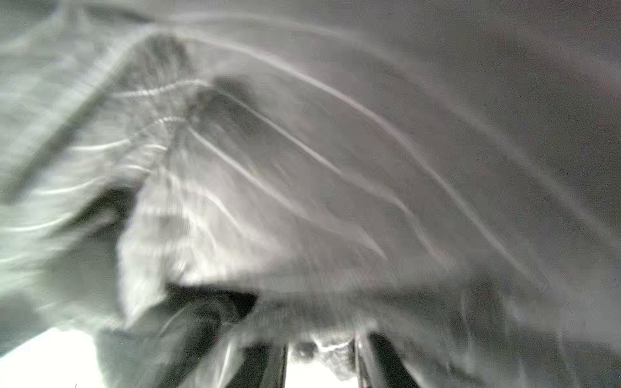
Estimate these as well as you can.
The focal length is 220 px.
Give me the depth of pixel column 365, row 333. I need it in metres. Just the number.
0.083
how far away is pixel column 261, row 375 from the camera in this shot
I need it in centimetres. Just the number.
6.3
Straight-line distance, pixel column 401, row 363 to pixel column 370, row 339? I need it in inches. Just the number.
0.5
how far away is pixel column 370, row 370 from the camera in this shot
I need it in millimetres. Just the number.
72
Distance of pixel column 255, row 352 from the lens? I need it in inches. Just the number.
2.8
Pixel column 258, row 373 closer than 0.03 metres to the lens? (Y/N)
N.
